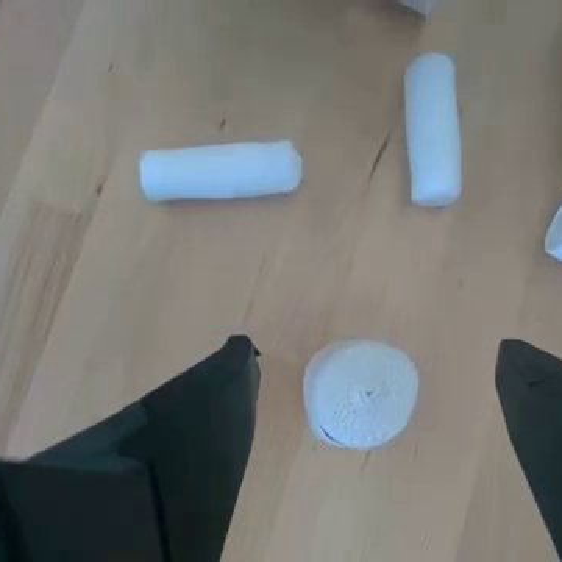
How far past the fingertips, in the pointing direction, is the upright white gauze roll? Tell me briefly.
About 8.8 cm along the axis.
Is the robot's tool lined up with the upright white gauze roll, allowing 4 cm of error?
No
